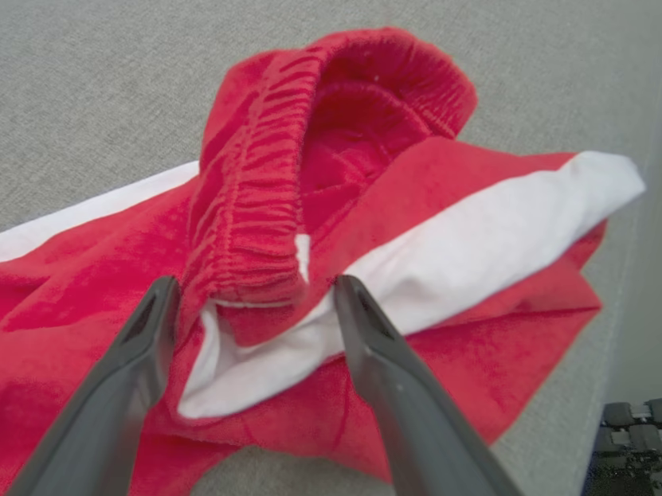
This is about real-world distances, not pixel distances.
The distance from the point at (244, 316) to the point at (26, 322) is 7.8 centimeters.
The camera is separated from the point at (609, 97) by 25.4 centimeters.
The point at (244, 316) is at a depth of 9.5 centimeters.
